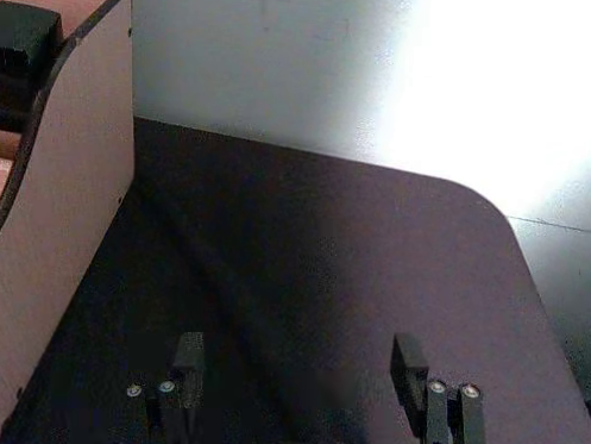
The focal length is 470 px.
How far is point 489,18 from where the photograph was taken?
13.30 inches

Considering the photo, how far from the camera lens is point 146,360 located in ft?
0.808

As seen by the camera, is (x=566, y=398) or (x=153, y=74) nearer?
(x=566, y=398)

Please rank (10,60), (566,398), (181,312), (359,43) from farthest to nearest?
(359,43) → (566,398) → (181,312) → (10,60)

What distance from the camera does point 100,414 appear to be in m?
0.223

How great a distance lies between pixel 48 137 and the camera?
186 mm

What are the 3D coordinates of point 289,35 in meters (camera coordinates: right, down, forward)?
(-0.005, -0.142, 0.348)

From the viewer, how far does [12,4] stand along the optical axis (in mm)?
184

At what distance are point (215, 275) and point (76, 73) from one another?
0.469ft

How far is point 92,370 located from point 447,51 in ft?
1.063

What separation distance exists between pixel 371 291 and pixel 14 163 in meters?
0.222

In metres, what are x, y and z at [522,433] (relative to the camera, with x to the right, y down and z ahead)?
(0.126, 0.118, 0.270)

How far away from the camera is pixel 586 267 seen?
0.538 m

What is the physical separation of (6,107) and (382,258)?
9.67 inches

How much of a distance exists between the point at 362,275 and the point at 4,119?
0.227 metres

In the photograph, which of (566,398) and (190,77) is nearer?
(566,398)

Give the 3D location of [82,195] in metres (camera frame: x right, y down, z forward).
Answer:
(-0.111, -0.014, 0.240)

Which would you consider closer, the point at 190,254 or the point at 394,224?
the point at 190,254

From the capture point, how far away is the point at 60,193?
211 mm

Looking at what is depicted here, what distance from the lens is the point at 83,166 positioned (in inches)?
9.14

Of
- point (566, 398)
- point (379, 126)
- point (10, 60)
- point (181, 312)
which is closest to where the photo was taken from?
point (10, 60)

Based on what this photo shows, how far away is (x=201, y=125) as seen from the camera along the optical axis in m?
0.408

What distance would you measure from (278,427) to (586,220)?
1.327ft
